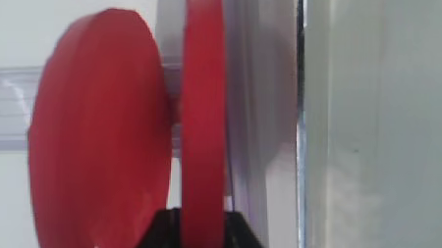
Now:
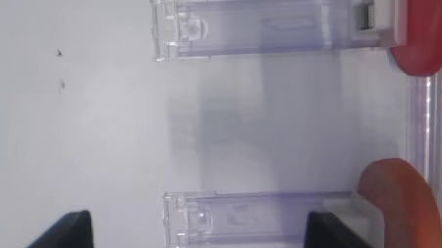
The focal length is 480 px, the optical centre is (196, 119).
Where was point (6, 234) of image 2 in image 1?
out of view
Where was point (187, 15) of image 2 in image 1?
out of view
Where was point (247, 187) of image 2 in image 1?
out of view
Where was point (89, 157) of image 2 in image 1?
out of view
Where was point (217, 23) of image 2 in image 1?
out of view
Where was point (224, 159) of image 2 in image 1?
out of view
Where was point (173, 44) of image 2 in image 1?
out of view
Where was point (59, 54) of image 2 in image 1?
out of view
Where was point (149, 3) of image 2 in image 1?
out of view
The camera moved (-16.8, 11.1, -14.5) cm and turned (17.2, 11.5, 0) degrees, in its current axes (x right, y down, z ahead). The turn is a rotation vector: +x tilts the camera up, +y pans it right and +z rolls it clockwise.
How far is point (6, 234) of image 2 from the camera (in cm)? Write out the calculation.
In image 1: out of view, so can't triangulate
Depth ≈ 32.8 cm
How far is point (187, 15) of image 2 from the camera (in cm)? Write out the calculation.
In image 1: out of view, so can't triangulate
Depth ≈ 30.9 cm
